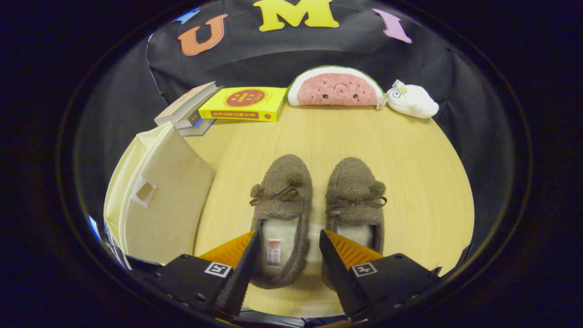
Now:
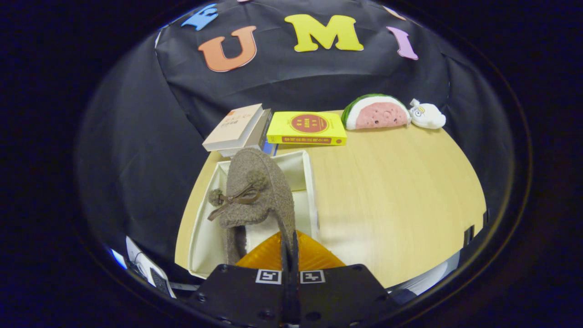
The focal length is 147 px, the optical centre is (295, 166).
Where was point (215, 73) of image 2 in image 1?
[187, 56]
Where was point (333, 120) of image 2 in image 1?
[274, 95]
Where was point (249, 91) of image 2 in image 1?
[215, 70]
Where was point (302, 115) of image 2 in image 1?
[246, 90]
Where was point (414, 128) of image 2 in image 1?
[389, 113]
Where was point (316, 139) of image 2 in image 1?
[242, 114]
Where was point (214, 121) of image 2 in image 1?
hidden
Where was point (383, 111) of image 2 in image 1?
[336, 83]
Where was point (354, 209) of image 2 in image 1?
[234, 197]
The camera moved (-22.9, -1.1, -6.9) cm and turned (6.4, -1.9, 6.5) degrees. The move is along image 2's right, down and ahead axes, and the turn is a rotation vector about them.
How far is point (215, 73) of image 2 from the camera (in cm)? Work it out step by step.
In image 1: (187, 56)
Lens distortion: too large to triangulate
Estimated depth: about 54.5 cm
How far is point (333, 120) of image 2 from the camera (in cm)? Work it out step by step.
In image 1: (274, 95)
Lens distortion: too large to triangulate
Estimated depth: about 52.2 cm
